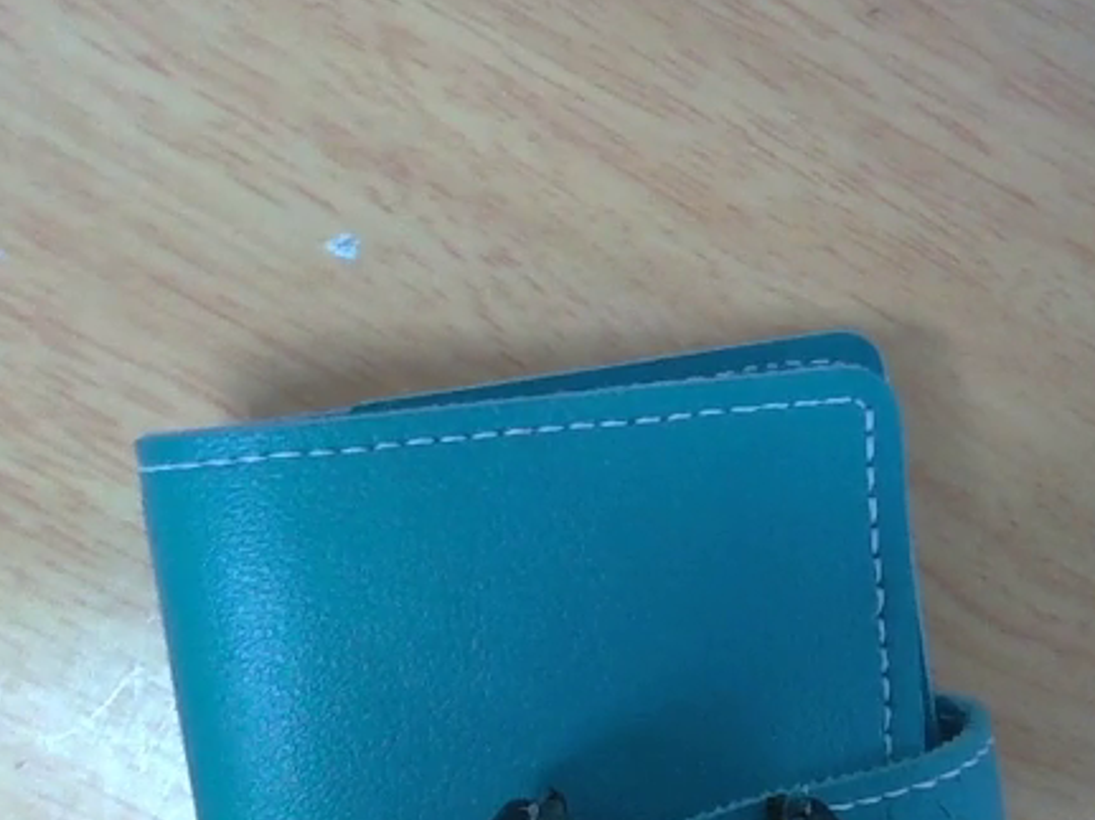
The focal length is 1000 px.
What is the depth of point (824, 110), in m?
0.109
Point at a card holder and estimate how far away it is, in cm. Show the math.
Position in the image: (623, 590)
Edge pixels: (199, 814), (952, 698)
Size in the image = sqrt((952 - 199)^2 + (814 - 698)^2) = 762 px
True size ≈ 7.7 cm
Depth = focal length * true size / size in the image = 1000 * 7.7 / 762 = 10.1 cm
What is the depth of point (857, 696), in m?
0.094
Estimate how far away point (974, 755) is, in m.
0.098
